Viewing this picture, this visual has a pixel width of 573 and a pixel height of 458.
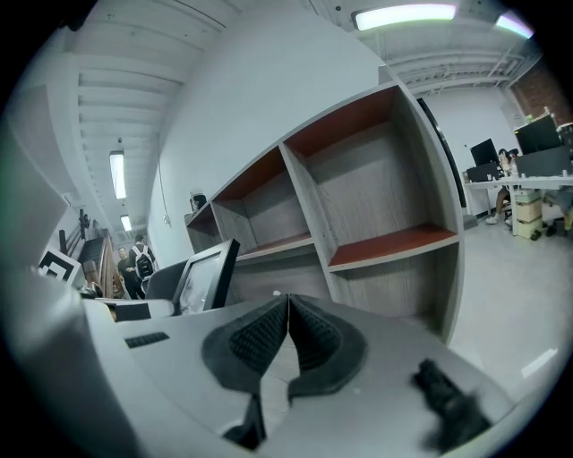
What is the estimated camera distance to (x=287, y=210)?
16.72 inches

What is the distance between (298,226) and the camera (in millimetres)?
417

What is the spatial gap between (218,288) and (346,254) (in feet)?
0.839

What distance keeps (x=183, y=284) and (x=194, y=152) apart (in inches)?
33.90

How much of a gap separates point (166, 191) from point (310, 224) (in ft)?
5.451

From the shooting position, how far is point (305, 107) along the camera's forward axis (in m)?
0.320

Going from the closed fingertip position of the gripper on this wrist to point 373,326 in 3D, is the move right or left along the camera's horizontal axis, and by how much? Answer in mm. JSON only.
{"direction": "right", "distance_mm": 51}

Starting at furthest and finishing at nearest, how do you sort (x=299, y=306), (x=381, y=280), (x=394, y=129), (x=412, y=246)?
(x=381, y=280) > (x=394, y=129) > (x=412, y=246) > (x=299, y=306)

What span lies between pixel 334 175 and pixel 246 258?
0.329 metres

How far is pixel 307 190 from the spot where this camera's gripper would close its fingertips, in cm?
22.3

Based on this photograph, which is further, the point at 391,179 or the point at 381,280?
the point at 381,280

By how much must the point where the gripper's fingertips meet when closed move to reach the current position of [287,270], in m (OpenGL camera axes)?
(-0.003, -0.097, -0.369)

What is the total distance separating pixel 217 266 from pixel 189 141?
1.022 m

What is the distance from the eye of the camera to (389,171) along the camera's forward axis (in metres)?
0.264

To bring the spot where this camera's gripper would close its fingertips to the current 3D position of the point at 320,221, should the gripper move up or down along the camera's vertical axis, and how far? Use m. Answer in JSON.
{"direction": "up", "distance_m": 0.070}

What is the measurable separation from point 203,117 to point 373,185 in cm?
93.0

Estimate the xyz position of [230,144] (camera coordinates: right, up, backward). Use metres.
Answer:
(-0.255, 0.361, -0.492)

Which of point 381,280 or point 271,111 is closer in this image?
point 381,280

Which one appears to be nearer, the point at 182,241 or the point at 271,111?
the point at 271,111

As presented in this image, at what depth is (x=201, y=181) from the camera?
25.87 inches

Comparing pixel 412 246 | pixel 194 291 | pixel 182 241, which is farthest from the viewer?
pixel 182 241

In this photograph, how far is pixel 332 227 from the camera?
0.358 meters

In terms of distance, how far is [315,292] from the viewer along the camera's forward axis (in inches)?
17.19

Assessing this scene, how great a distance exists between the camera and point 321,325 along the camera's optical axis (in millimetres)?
68

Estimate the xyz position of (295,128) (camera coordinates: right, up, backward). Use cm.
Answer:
(1.0, 19.6, -22.7)

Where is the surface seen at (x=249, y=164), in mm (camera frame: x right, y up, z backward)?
(-99, 156, -299)

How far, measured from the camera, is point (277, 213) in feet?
1.469
